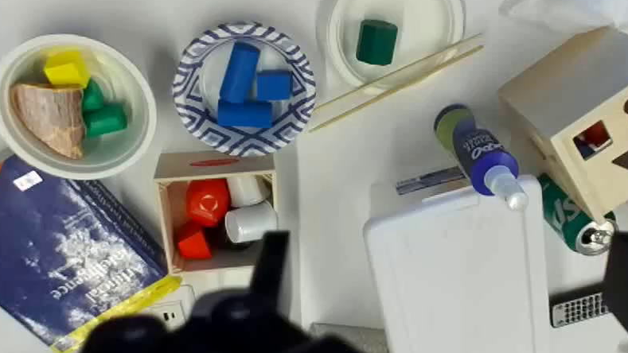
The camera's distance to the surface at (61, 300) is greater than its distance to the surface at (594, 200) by 10.9 centimetres.
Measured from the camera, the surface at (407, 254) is 66.7 centimetres away.
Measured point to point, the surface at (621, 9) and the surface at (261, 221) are 48.4 centimetres apart.
